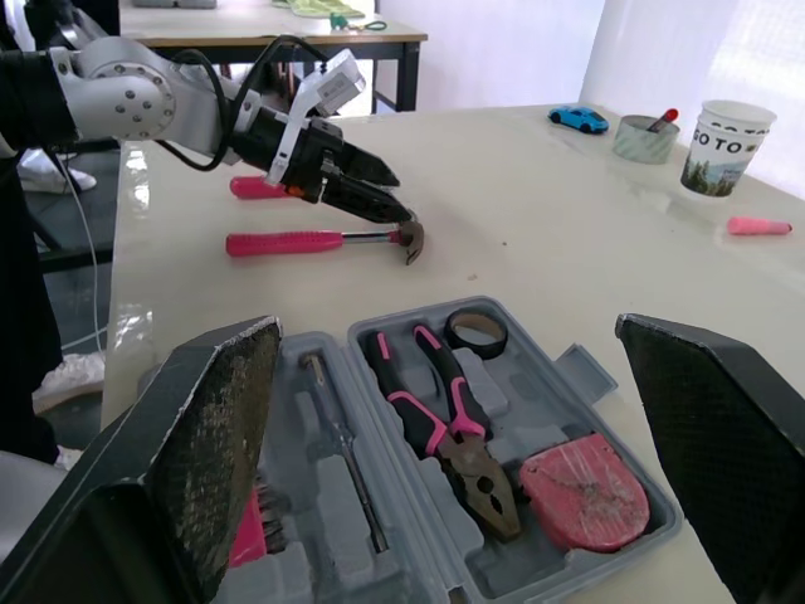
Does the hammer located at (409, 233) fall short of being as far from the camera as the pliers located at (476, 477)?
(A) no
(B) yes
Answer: (A) no
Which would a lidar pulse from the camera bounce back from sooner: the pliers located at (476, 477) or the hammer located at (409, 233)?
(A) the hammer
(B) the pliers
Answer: (B) the pliers
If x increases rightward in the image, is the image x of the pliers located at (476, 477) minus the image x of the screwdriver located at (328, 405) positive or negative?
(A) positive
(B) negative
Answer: (A) positive
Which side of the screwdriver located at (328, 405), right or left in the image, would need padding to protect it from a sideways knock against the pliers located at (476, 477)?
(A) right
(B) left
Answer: (A) right
